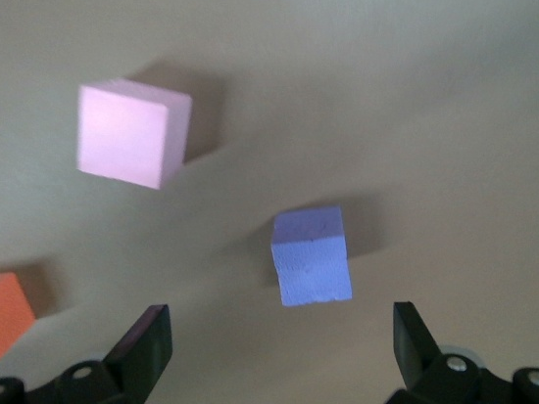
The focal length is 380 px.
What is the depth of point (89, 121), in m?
0.267
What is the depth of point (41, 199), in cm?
34.7
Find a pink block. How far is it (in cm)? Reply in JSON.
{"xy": [132, 122], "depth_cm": 26.8}
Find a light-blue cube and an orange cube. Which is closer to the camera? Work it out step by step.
Light-blue cube: pixel (309, 247), depth ≈ 29.9 cm
Orange cube: pixel (13, 315), depth ≈ 35.6 cm
Compare the depths: 29.9 < 35.6
Closer: light-blue cube
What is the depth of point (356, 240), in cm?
36.0
